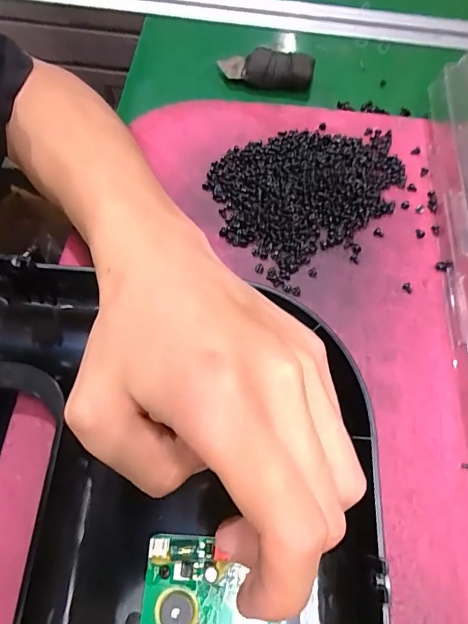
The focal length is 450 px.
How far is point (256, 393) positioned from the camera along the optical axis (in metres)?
0.13

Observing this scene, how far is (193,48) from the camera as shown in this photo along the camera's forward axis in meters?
0.37

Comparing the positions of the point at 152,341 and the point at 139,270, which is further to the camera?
the point at 139,270

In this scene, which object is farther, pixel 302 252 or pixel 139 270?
pixel 302 252

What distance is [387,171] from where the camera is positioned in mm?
306

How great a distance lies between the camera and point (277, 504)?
4.71 inches

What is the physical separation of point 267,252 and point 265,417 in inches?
6.42

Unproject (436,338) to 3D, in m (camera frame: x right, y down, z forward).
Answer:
(0.119, 0.016, 0.266)

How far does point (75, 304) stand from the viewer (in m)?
0.24

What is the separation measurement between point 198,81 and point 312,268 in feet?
0.62

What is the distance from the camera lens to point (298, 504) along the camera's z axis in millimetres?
122

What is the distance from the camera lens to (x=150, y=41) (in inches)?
14.62

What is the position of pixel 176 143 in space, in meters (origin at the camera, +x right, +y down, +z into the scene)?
(-0.039, -0.116, 0.308)

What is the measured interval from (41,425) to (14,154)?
6.55 inches

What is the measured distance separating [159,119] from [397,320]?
21.2cm

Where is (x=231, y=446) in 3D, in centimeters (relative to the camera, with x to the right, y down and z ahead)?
(-0.1, 3.7, 12.8)

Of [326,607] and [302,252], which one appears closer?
[326,607]

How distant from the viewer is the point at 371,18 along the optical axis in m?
0.39

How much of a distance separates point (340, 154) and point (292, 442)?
228mm

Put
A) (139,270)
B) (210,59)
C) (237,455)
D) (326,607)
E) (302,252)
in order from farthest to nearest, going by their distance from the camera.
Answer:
(210,59)
(302,252)
(326,607)
(139,270)
(237,455)

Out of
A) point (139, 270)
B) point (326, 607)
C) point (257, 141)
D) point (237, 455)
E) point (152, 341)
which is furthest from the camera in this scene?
point (257, 141)

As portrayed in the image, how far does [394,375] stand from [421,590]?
4.02 inches

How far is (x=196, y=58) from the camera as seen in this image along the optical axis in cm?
36.2
